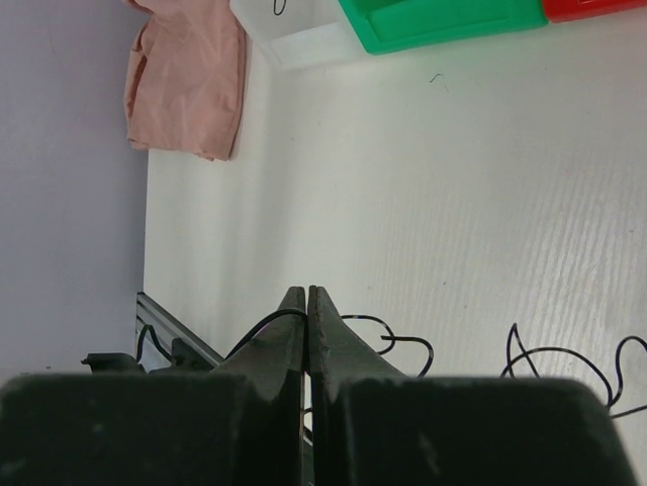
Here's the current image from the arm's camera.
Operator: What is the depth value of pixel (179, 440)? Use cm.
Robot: Depth: 3.1 cm.
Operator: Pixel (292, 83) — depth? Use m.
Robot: Depth: 0.419 m.
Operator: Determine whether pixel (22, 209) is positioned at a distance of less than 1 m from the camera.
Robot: yep
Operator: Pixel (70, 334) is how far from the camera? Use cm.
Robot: 76.3 cm or so.
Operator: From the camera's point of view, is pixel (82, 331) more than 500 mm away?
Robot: yep
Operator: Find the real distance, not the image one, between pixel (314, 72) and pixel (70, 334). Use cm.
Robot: That's roughly 65.9 cm.
